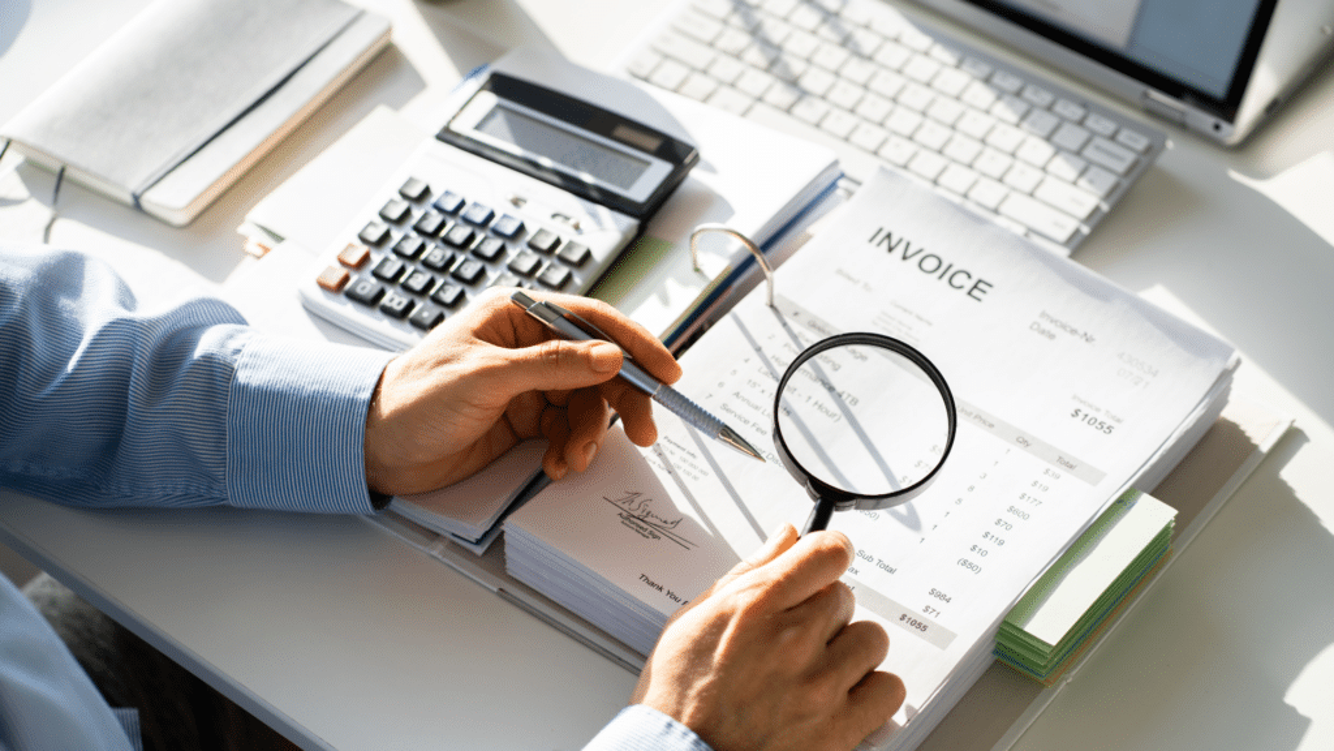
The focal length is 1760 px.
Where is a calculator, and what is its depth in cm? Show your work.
Pixel: (495, 210)
Edges: (306, 304), (658, 129)
Size in the image = sqrt((658 - 306)**2 + (304 - 129)**2) = 393 px
Actual size ~ 19.3 cm
Distance from the camera = focal length * actual size / size in the image = 1760 * 19.3 / 393 = 86.4 cm
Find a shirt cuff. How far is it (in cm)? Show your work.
Pixel: (300, 425)
Edges: (287, 510), (314, 342)
Size in the image = sqrt((314 - 287)**2 + (510 - 342)**2) = 170 px
Actual size ~ 7.6 cm
Distance from the camera = focal length * actual size / size in the image = 1760 * 7.6 / 170 = 78.7 cm
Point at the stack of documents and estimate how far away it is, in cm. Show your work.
Pixel: (997, 488)
Edges: (511, 574), (1205, 333)
Size in the image = sqrt((1205 - 511)**2 + (574 - 333)**2) = 735 px
Actual size ~ 32.0 cm
Distance from the camera = focal length * actual size / size in the image = 1760 * 32.0 / 735 = 76.6 cm
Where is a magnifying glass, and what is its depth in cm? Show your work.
Pixel: (863, 424)
Edges: (803, 533), (912, 350)
Size in the image = sqrt((912 - 803)**2 + (533 - 350)**2) = 213 px
Actual size ~ 9.3 cm
Distance from the camera = focal length * actual size / size in the image = 1760 * 9.3 / 213 = 76.8 cm
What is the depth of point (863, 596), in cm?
73.2
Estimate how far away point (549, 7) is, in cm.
105.2
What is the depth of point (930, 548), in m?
0.737
